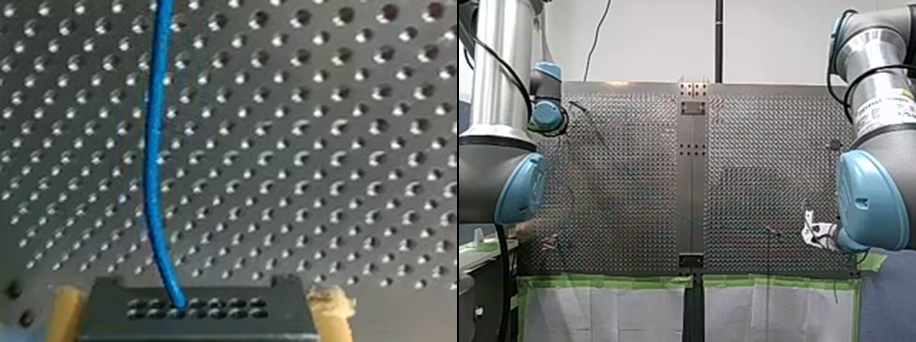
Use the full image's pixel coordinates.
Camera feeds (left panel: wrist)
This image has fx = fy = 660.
**Question:** Does the table at 405,100 lie farther from the camera than the spot at 269,215?
**Answer:** no

**Question:** Does the spot at 11,284 lie farther from the camera than the spot at 29,7?
**Answer:** yes

**Question:** Does the spot at 303,271 lie farther from the camera than the spot at 418,23?
**Answer:** yes

**Question:** please estimate depth for the spot at 23,55
Roughly is fine.
**Answer:** 14 inches

**Question:** From the camera, how far is the spot at 337,178? Roughly is fine.
**Answer:** 15 inches

**Question:** Could you work out the distance between the table at 405,100 and the spot at 23,55? Roughly is fine.
**Answer:** 8 inches

**Question:** need distance the spot at 337,178 to the spot at 29,7
Roughly is fine.
**Answer:** 7 inches

**Question:** distance the spot at 303,271 and the spot at 418,23
Roughly is fine.
**Answer:** 7 inches

